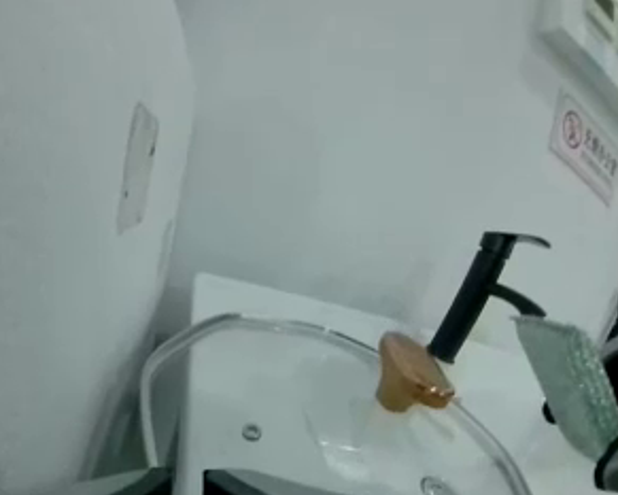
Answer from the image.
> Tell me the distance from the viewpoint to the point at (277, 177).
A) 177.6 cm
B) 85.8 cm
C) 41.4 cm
C
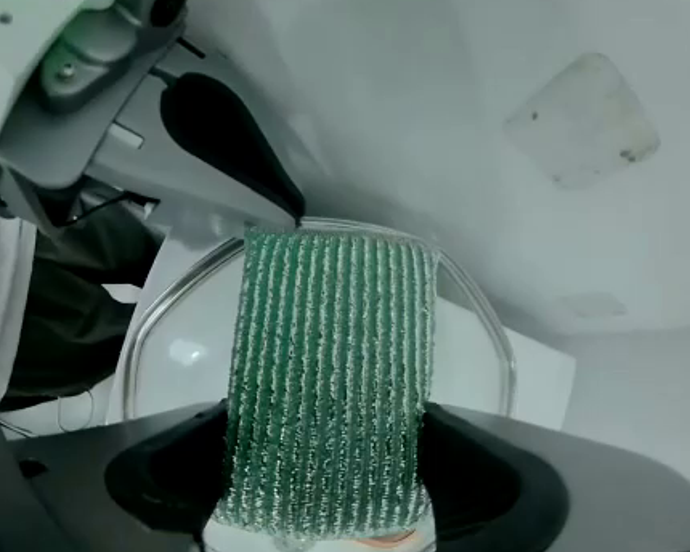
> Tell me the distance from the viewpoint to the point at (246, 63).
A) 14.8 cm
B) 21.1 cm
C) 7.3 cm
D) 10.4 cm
D
